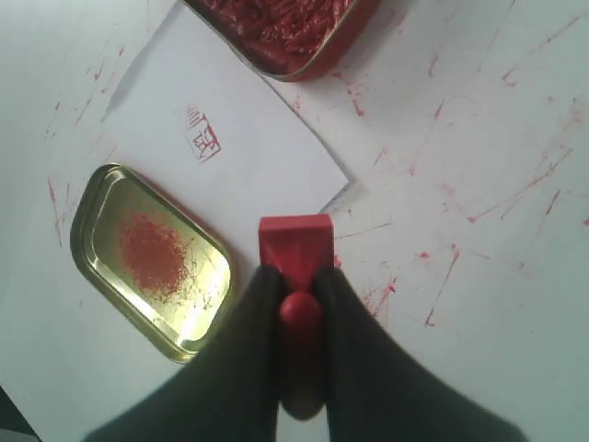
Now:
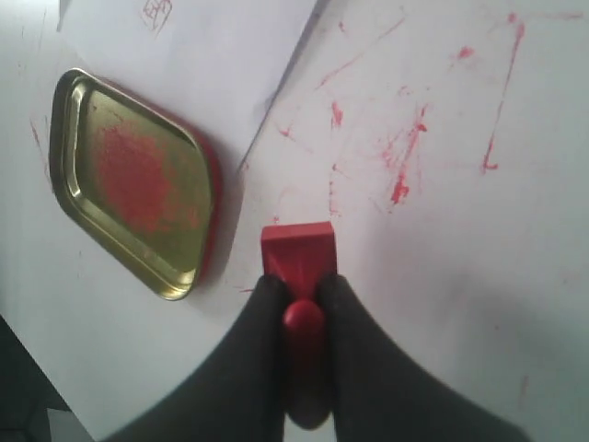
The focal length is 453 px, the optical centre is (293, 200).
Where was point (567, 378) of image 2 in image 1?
out of view
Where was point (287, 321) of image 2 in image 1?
on the gripper
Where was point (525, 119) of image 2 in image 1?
[452, 303]
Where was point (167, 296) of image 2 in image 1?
[175, 359]
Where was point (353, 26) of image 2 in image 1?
[357, 213]
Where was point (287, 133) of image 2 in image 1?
hidden
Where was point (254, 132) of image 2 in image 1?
hidden
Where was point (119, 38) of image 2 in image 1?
[164, 150]
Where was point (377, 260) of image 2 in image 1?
hidden
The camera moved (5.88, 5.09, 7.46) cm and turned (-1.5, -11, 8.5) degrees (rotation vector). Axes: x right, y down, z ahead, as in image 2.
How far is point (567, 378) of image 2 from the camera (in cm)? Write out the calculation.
Match in image 1: out of view, so can't triangulate
Depth by eye ~ 12.5 cm
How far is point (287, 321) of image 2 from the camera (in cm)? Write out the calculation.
Match in image 1: it moves with the camera, so can't triangulate
Depth by eye ~ 9.5 cm
